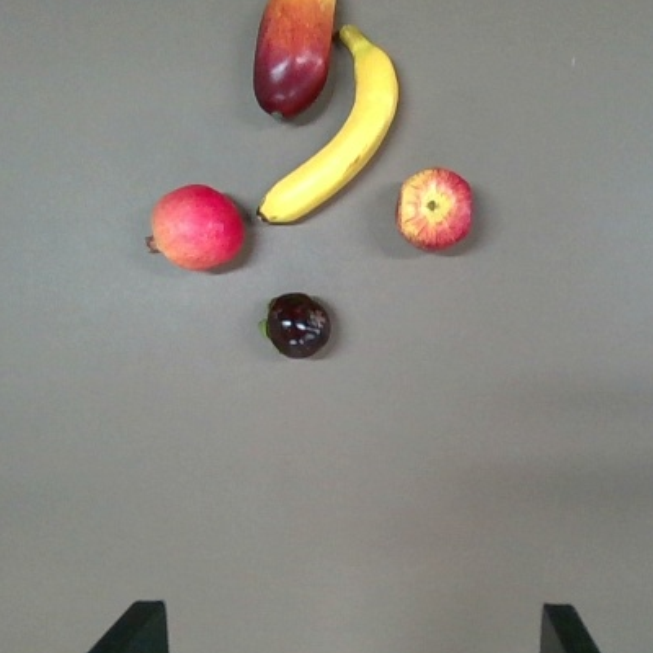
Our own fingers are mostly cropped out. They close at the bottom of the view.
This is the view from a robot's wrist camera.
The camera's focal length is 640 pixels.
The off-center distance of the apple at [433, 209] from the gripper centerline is 4.4 centimeters to the right.
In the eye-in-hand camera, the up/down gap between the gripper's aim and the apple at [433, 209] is 18.9 centimeters up.
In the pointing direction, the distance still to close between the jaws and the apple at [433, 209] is 39.6 centimeters.
